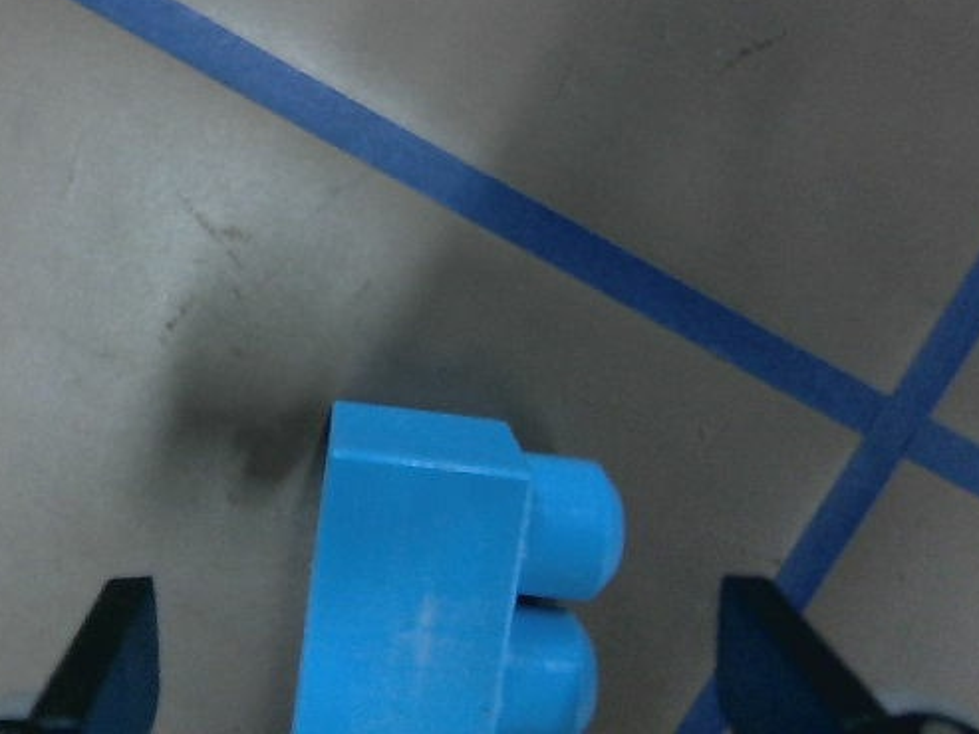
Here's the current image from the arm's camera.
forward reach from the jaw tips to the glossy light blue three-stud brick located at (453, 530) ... 0.3 in.
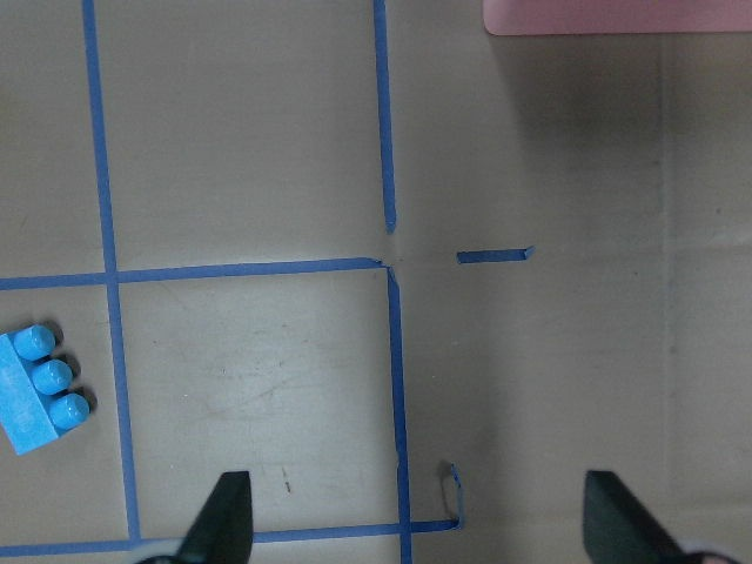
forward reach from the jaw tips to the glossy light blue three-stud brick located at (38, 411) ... 10.8 in.
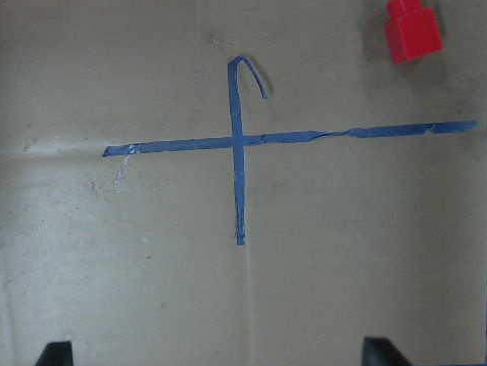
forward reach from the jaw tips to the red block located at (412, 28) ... 10.3 in.
